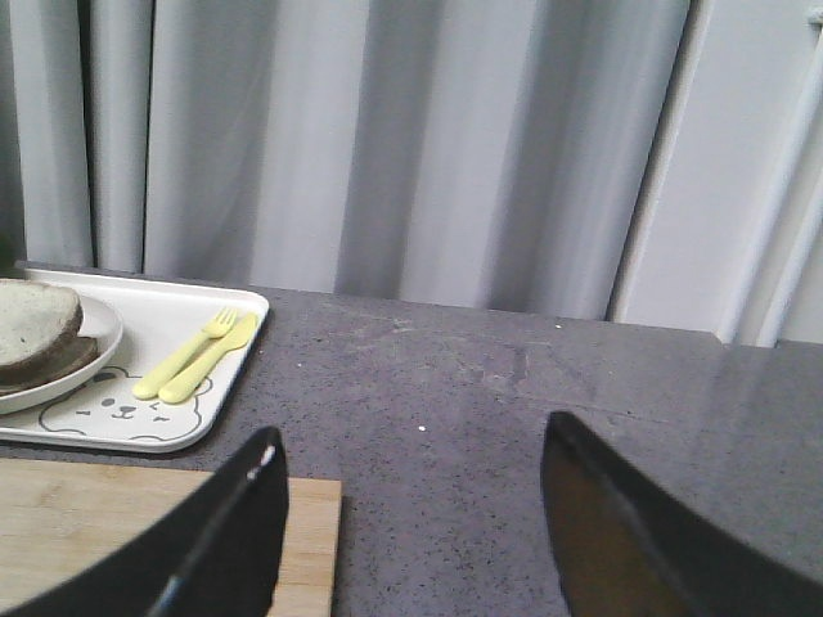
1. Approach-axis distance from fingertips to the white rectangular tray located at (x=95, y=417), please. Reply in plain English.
The forward offset of the white rectangular tray located at (x=95, y=417) from the gripper's fingertips along the tool axis is 0.316 meters.
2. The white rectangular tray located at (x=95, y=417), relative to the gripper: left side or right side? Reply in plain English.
In this image, the white rectangular tray located at (x=95, y=417) sits on the gripper's left.
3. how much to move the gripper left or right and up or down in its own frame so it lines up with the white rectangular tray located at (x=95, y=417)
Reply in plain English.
The in-plane displacement from the gripper axis to the white rectangular tray located at (x=95, y=417) amounts to 0.239 meters left and 0.183 meters down.
